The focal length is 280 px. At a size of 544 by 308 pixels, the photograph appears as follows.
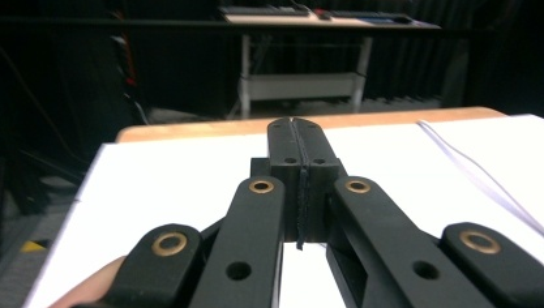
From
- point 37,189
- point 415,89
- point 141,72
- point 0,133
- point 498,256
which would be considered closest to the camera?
point 498,256

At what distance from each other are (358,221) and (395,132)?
1.543ft

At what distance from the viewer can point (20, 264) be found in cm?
101.7

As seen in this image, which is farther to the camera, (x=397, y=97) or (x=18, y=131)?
(x=397, y=97)

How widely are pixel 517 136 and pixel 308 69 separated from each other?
184.4 cm

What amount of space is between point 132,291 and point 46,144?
4.902ft

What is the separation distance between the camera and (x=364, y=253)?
6.1 cm

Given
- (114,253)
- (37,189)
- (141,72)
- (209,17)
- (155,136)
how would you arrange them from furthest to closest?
(141,72) → (209,17) → (37,189) → (155,136) → (114,253)

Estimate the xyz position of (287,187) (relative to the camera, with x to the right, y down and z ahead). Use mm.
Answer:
(5, 10, 89)

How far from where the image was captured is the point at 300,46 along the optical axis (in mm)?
2114

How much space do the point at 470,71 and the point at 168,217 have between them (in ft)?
5.497

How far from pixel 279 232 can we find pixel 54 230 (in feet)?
4.808

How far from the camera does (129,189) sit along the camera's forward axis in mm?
321

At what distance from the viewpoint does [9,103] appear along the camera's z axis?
3.472 feet

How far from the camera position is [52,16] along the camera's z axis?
107.2cm

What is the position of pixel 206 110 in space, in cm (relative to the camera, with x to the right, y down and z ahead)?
(-47.3, -31.7, 205.8)

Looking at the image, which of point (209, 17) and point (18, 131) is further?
point (209, 17)

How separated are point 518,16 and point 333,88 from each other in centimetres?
104.6

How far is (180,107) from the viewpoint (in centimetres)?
205.0

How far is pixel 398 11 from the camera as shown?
204.3 centimetres

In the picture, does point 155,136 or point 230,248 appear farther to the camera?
point 155,136

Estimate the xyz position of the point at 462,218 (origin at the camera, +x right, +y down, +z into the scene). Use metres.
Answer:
(0.205, 0.070, 0.303)

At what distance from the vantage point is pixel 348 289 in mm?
71
